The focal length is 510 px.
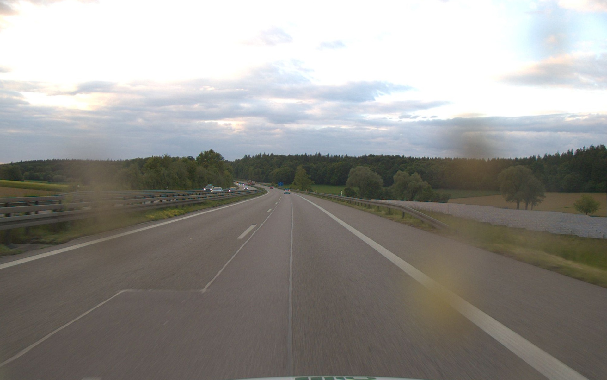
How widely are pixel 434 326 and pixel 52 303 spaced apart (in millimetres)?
4911

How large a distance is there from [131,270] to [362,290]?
447cm

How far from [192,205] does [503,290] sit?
3259 cm

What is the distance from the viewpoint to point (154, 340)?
517 centimetres

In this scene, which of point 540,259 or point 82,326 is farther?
point 540,259

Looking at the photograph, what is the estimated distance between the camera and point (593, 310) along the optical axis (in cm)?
659

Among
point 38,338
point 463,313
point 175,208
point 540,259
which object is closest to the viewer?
point 38,338

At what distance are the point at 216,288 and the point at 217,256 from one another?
363 cm

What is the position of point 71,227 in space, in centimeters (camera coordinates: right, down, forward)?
(-793, 128, 1706)

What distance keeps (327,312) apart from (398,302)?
1.15 m

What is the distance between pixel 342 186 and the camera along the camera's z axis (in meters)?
59.8

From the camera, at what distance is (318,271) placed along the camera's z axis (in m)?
9.43

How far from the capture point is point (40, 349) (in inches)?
189

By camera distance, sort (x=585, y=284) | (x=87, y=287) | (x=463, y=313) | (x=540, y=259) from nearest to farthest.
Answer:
(x=463, y=313) < (x=87, y=287) < (x=585, y=284) < (x=540, y=259)

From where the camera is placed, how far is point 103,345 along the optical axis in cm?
490

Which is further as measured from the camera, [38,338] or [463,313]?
[463,313]

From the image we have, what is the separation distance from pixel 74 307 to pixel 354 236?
11.0 meters

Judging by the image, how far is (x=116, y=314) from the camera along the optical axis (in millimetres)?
6198

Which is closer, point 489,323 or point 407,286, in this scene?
point 489,323

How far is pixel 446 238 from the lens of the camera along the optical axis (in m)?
16.2

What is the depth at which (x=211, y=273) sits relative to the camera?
30.0ft

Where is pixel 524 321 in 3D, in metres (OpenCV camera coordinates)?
(2.53, 1.50, 5.98)

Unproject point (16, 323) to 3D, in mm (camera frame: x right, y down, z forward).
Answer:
(-3298, 1471, 5762)
